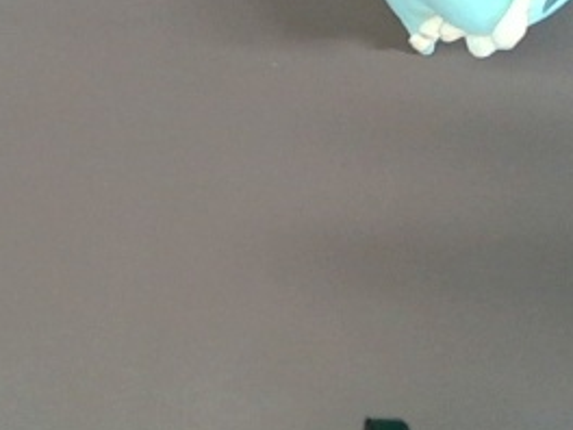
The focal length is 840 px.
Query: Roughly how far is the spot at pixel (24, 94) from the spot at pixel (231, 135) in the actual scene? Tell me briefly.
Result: It's about 144 millimeters.
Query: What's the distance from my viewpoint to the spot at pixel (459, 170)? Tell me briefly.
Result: Maybe 595 millimeters.
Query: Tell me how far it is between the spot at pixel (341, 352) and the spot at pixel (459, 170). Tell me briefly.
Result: My estimate is 158 millimeters.
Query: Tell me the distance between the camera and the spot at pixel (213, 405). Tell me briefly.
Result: About 643 millimeters from the camera.
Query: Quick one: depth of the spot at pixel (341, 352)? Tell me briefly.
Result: Depth: 635 millimeters.
